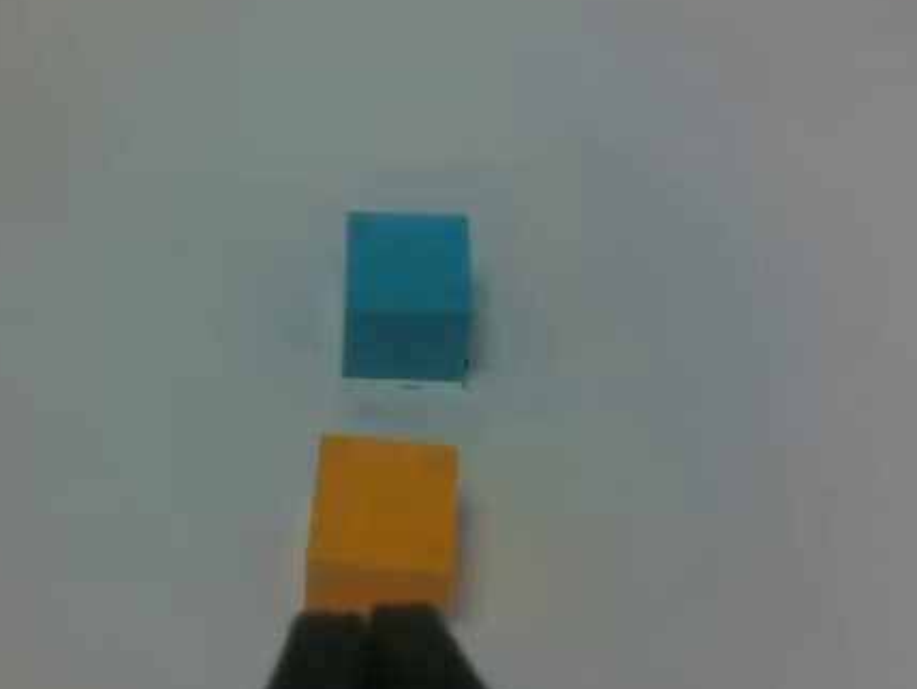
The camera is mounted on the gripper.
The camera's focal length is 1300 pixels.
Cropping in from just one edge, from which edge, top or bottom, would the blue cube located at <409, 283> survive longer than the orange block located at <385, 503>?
bottom

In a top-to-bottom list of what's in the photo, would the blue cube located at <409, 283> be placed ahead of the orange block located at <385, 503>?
yes

